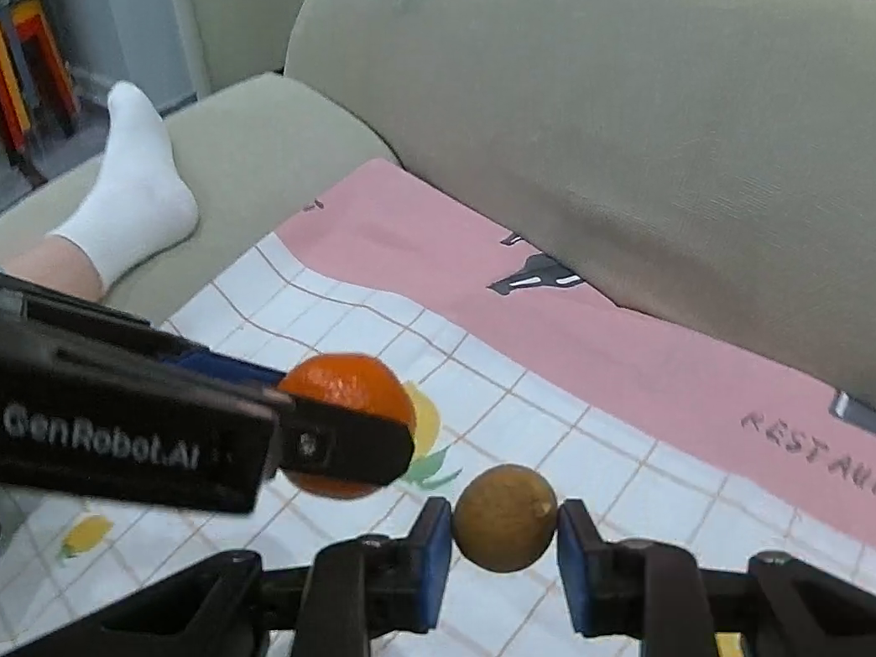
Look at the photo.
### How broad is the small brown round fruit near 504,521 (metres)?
0.022 m

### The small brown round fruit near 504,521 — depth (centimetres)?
13.2 cm

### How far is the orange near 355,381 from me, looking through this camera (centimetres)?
15.8 cm

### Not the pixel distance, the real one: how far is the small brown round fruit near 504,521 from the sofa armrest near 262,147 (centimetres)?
54.7 cm

